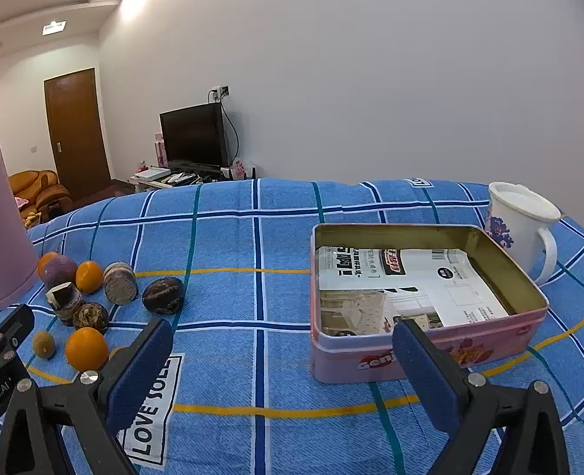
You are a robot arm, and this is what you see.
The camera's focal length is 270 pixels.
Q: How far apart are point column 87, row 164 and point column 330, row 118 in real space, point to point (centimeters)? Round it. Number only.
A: 397
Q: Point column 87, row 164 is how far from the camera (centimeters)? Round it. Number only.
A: 321
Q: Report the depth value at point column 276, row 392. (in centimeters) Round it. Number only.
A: 16
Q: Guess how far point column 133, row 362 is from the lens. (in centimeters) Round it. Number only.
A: 7
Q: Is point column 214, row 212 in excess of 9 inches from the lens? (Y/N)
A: Y
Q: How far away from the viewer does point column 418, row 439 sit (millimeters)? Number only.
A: 116
